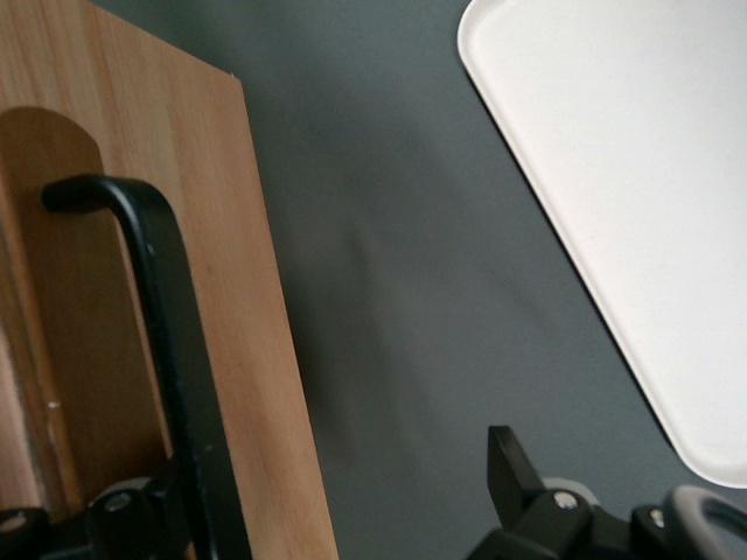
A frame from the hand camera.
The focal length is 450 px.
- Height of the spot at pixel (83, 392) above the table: 273 millimeters.
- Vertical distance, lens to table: 352 millimeters.
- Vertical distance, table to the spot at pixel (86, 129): 246 millimeters.
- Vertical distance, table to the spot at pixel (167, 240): 267 millimeters.
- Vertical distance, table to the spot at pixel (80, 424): 276 millimeters.
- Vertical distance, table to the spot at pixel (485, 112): 0 millimeters.
